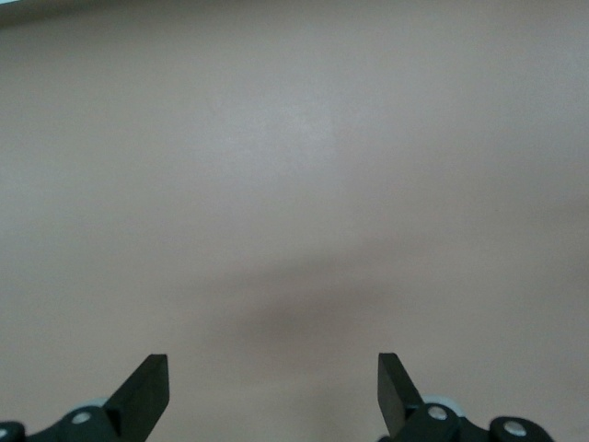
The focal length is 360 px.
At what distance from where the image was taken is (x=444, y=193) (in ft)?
1.987

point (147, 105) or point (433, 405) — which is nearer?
point (433, 405)

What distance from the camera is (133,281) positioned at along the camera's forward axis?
61.8cm

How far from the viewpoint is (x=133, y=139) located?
58.7 cm

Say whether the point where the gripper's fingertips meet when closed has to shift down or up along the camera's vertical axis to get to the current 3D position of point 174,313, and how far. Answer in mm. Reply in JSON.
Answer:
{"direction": "down", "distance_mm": 93}

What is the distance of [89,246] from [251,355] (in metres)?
0.340

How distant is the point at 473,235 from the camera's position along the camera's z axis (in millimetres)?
615

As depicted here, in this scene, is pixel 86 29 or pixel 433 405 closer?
pixel 433 405

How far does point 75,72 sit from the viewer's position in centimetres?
57.2

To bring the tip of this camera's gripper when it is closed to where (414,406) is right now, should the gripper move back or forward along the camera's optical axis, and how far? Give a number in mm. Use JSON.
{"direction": "back", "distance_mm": 51}

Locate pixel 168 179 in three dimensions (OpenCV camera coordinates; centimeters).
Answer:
(-21.5, -7.7, 59.6)

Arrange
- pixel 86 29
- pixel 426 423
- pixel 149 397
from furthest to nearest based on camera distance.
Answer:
1. pixel 86 29
2. pixel 149 397
3. pixel 426 423

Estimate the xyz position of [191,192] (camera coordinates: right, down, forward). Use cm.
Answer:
(-17.7, -5.4, 59.9)

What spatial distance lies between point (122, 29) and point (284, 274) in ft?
1.565

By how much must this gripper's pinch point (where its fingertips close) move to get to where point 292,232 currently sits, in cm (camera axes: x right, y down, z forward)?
(0.1, -4.9, 44.6)

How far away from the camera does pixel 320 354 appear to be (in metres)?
0.639

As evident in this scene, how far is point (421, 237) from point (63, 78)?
2.123ft

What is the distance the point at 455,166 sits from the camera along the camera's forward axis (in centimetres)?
60.0

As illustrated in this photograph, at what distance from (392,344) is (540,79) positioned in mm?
513

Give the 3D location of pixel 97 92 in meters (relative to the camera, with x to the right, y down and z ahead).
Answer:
(-0.327, -0.216, 0.577)

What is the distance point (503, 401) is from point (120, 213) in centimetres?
76.8

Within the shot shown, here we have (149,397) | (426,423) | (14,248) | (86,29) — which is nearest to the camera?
(426,423)

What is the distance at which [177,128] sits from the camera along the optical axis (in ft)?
1.921

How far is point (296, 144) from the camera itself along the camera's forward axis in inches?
23.28

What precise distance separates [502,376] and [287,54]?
68.1cm

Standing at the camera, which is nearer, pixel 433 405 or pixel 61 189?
pixel 433 405

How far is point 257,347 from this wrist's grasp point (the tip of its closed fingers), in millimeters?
501
